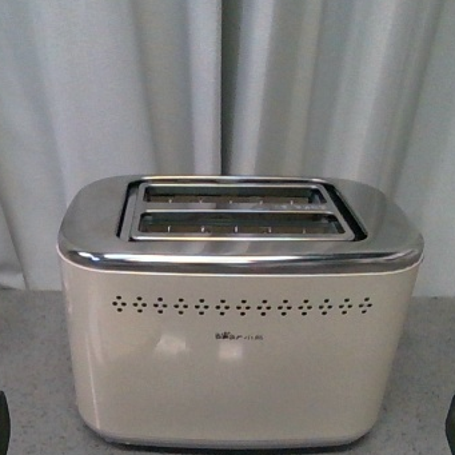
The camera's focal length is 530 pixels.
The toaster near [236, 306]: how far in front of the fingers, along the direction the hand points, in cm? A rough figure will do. Roughly 21 cm
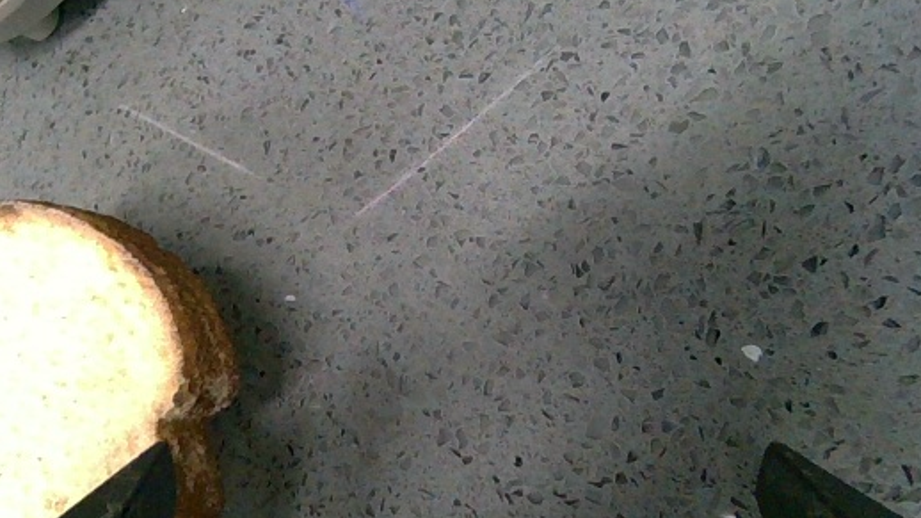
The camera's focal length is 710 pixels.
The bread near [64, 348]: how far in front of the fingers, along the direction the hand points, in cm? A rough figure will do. Roughly 4 cm
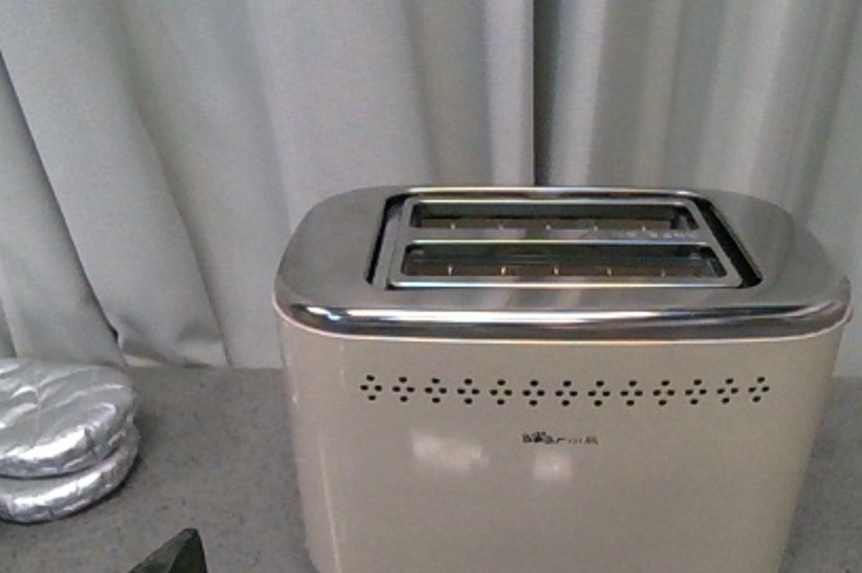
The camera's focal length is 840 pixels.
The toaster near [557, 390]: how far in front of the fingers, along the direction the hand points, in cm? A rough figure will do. Roughly 22 cm
